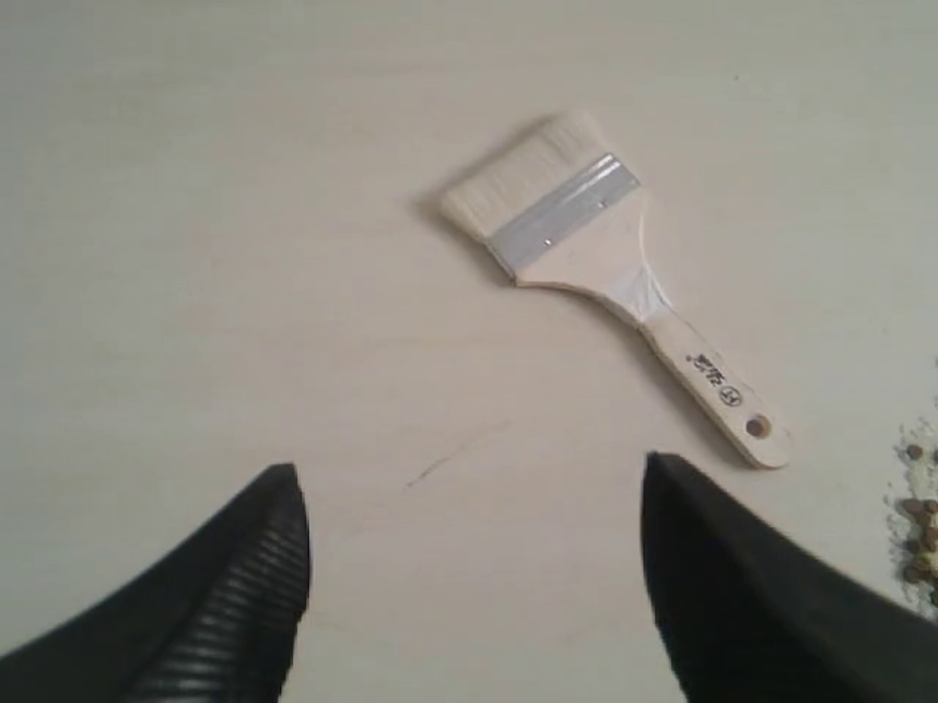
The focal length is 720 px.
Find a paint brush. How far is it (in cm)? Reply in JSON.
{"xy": [601, 264], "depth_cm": 41.3}
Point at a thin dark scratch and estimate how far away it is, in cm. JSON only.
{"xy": [447, 459], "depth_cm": 38.8}
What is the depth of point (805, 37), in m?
0.460
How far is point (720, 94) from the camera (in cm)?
44.9
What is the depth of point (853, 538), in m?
0.368
